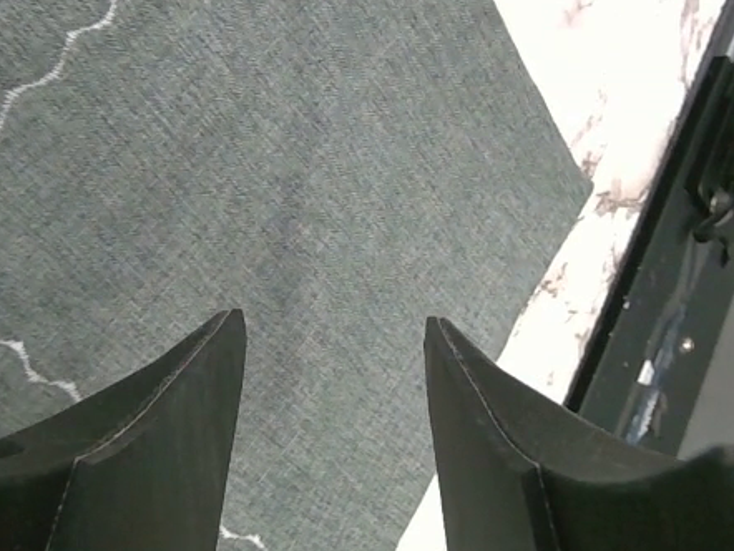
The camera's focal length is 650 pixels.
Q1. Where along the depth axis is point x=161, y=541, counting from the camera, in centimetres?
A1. about 9.0 cm

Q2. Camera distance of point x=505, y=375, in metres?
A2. about 0.106 m

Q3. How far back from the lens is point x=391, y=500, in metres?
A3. about 0.290 m

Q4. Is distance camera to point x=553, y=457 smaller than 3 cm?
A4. no

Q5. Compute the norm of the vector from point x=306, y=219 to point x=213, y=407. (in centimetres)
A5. about 13.0 cm

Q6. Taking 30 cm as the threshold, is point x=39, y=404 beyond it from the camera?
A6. no

